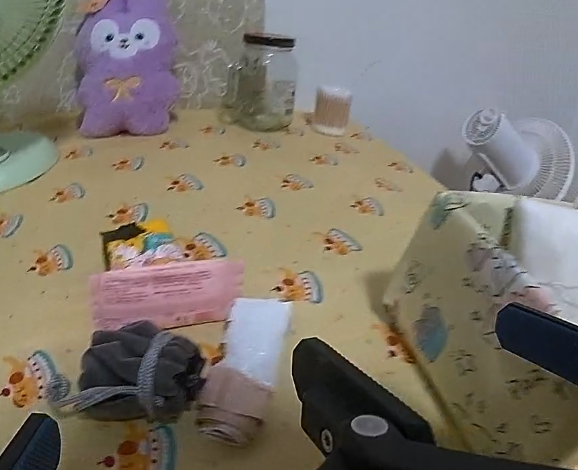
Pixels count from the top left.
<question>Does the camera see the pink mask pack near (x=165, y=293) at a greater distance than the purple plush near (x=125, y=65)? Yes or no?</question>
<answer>no</answer>
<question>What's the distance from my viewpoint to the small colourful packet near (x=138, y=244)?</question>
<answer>Its depth is about 27.1 centimeters.</answer>
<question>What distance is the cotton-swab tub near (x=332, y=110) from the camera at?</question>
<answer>Approximately 61.5 centimeters.</answer>
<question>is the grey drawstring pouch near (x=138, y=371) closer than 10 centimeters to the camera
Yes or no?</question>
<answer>no</answer>
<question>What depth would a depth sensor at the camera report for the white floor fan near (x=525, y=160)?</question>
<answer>Close to 72.8 centimeters.</answer>
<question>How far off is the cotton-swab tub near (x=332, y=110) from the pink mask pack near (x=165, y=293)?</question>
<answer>Straight line: 46.8 centimeters.</answer>
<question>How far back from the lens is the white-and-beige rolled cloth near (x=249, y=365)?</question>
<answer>That's 21.0 centimeters.</answer>
